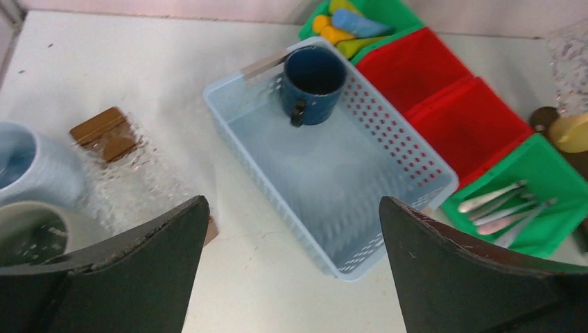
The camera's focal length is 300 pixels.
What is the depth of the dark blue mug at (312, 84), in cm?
43.7
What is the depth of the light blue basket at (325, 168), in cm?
41.7
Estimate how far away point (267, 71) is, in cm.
42.6
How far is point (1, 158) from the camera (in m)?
0.357
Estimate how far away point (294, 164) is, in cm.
44.7
